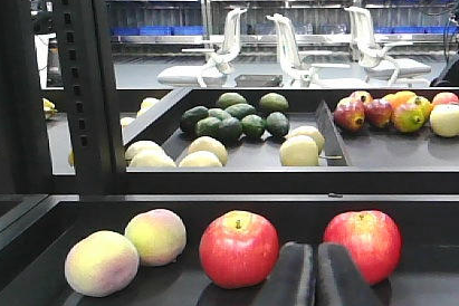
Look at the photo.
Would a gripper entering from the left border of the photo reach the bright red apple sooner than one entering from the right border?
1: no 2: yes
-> 1
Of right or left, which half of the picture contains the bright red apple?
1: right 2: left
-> 1
